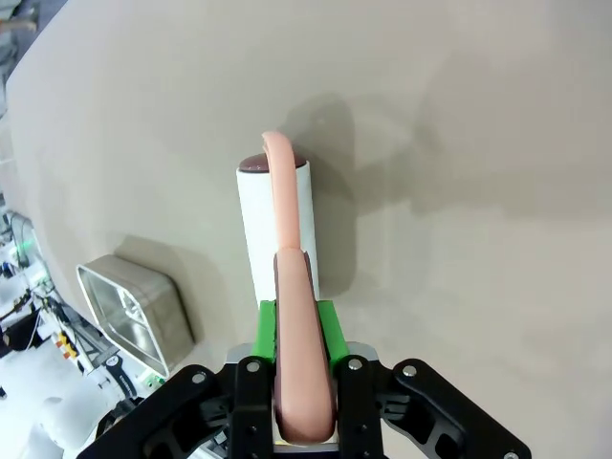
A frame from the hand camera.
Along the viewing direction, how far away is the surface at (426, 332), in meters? 0.222
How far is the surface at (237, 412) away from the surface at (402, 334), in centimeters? 17.2
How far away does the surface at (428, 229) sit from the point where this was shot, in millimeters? 193
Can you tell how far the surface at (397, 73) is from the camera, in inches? 6.5
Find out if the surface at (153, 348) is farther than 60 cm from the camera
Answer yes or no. No
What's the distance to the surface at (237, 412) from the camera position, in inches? 3.4
